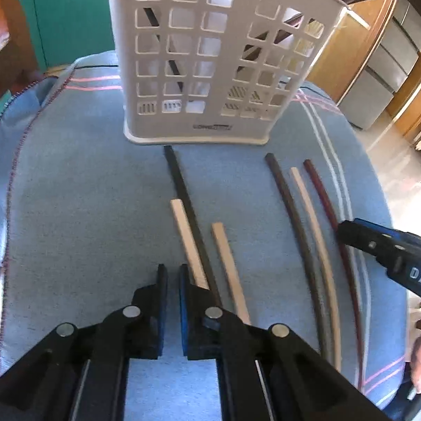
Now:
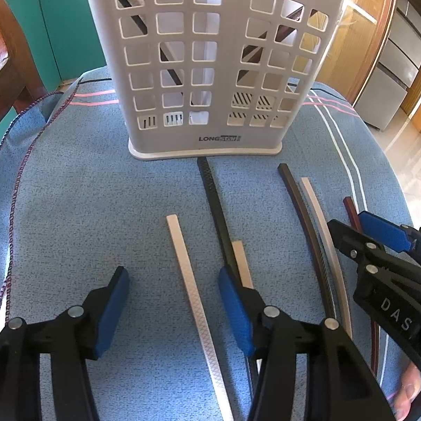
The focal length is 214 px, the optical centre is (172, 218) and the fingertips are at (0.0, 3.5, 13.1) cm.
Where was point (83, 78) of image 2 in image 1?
[78, 63]
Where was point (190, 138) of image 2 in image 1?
[185, 125]
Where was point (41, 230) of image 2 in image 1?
[40, 209]
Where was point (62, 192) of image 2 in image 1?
[59, 173]
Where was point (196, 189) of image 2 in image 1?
[189, 174]
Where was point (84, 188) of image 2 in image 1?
[81, 170]
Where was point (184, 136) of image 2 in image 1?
[180, 123]
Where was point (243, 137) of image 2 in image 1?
[234, 127]
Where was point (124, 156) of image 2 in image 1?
[120, 140]
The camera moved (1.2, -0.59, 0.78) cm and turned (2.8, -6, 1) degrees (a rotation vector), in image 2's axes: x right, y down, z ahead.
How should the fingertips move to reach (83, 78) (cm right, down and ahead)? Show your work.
Match in image 1: (78, 63)
Lens distortion: too large to triangulate
Depth ≈ 19.6 cm
Right of the camera ≈ -10.5 cm
Down from the camera ≈ -16.6 cm
Offset = (right, down, depth) - fingertips = (-10.5, -16.6, 19.6) - (0.0, 3.5, 13.1) = (-10.5, -20.1, 6.5) cm
Would closing now pinch that exact spot? no
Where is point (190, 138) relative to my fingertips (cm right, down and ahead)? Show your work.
Match in image 1: (185, 125)
Lens distortion: small
With the camera's turn undone = (185, 125) rotated by (-2.8, 6, -1) degrees = (206, 136)
Disparity in x = 206 - 190 = 16 px
Pixels from centre = 206 - 172 = 34 px
Depth = (focal length * move right - pixels from centre * move ahead) / disparity = (214 * 1.2 - 34 * 0.78) / 16 = (256.8 - 26.52) / 16 = 230.28 / 16 = 14.4 cm
Right of the camera ≈ 1.2 cm
Down from the camera ≈ -5.7 cm
Offset = (right, down, depth) - fingertips = (1.2, -5.7, 14.4) - (0.0, 3.5, 13.1) = (1.2, -9.2, 1.3) cm
Would closing now pinch that exact spot? no
